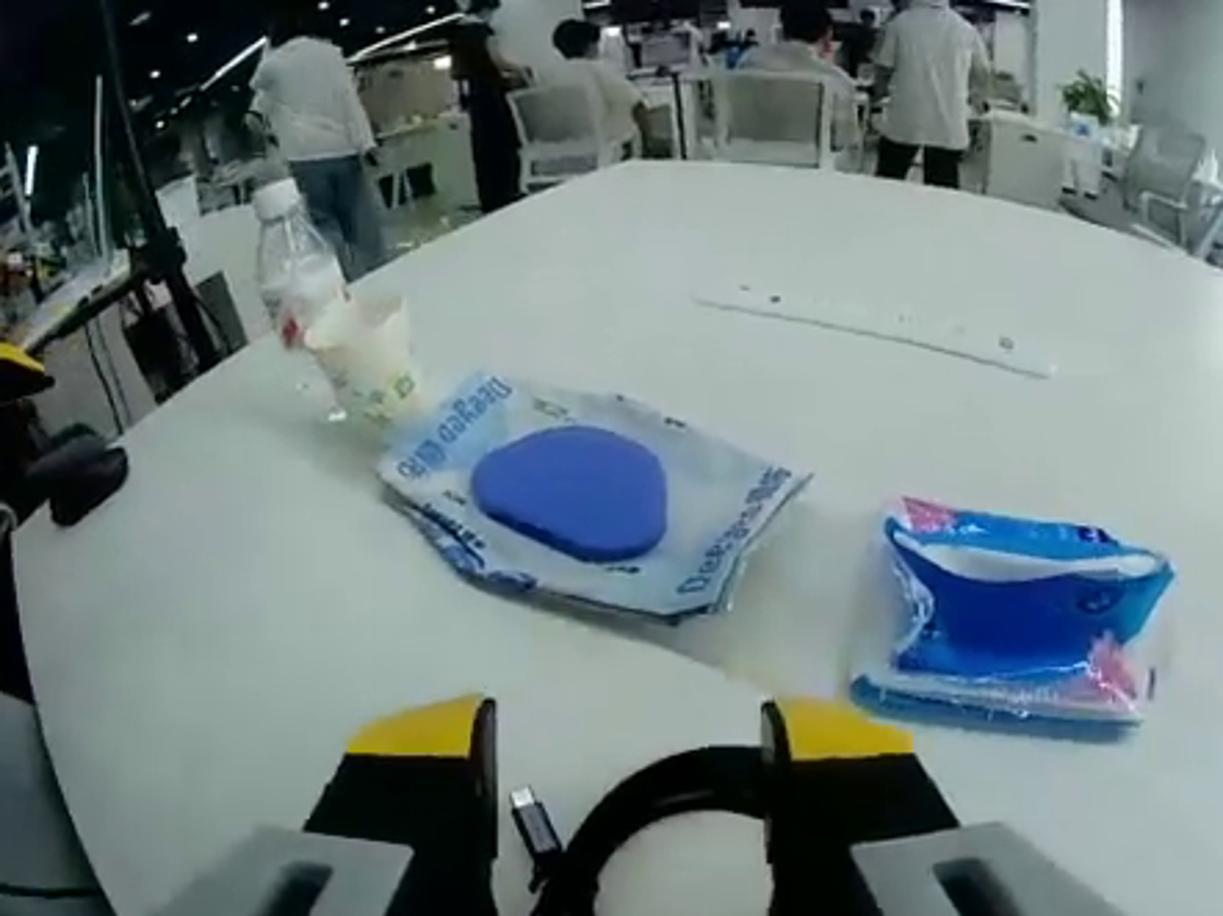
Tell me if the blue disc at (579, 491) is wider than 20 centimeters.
No
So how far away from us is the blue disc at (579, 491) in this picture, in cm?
About 28.3 centimeters.
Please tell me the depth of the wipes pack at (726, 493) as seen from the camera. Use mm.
That's 273 millimeters.
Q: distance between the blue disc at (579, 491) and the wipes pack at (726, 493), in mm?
71 millimeters or so.
